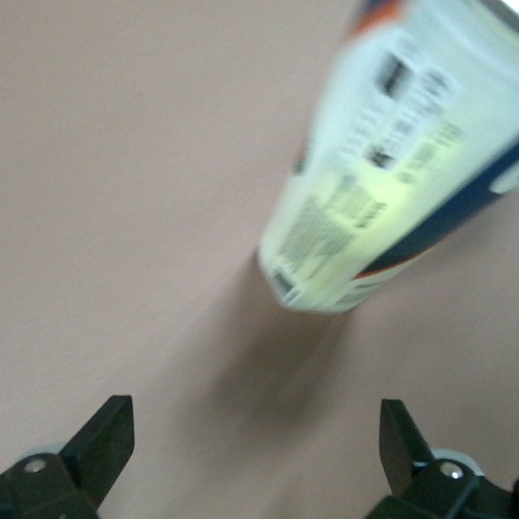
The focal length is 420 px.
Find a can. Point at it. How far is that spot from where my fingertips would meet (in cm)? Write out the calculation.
Where the fingertips would meet: at (257, 422), depth ≈ 16.4 cm
Can: at (431, 161), depth ≈ 12.0 cm
Forward = object depth − fingertip depth = 12.0 − 16.4 = -4.4 cm
Right of the fingertips ≈ 5.3 cm
Down from the fingertips ≈ -9.2 cm
Straight-line distance = √(forward² + right² + down²) = √((-4.4)² + 5.3² + (-9.2)²) = 11.5 cm
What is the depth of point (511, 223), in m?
0.327
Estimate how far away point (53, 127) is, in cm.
27.1
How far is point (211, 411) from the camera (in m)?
0.231
